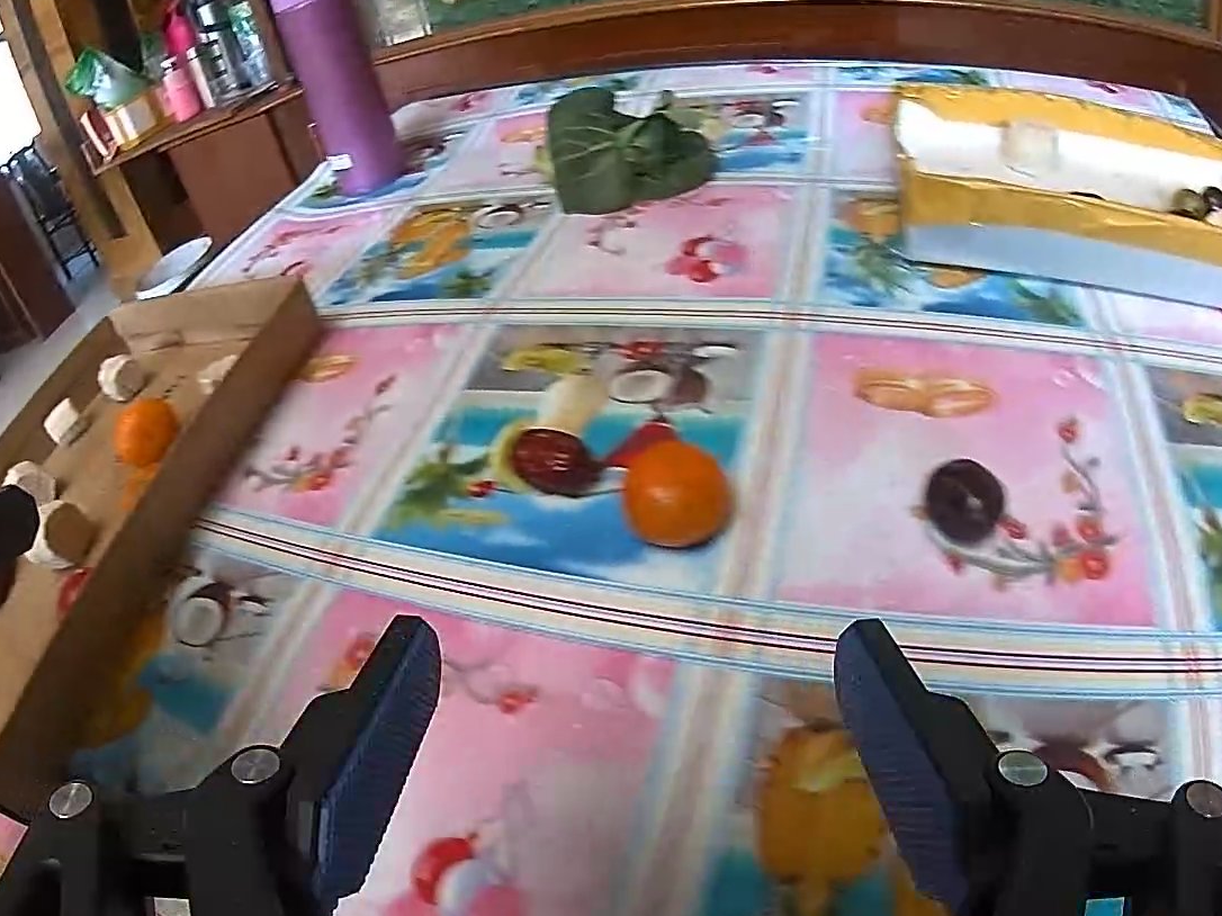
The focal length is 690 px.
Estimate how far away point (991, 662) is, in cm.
16.7
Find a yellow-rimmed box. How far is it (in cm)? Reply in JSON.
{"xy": [1079, 207], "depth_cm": 24.2}
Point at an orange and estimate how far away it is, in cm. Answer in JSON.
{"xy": [679, 492], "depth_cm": 20.4}
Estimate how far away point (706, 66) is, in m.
0.534
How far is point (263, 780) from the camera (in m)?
0.068
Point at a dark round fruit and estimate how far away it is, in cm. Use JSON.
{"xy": [967, 502], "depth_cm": 20.5}
